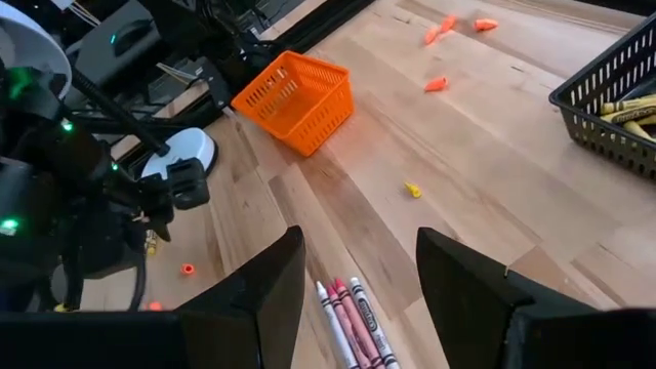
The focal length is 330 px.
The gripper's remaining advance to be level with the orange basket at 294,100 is 41.1 centimetres.
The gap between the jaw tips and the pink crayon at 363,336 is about 18.4 centimetres.
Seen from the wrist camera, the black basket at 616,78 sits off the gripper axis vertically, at 4.2 centimetres up.
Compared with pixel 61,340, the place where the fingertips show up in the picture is higher.
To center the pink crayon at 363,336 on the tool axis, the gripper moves 1.2 centimetres to the right and 14.9 centimetres down.
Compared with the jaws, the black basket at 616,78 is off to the right.
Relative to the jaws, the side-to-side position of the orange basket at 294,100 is 7.1 centimetres to the left.
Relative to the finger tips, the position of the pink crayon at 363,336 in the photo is lower.
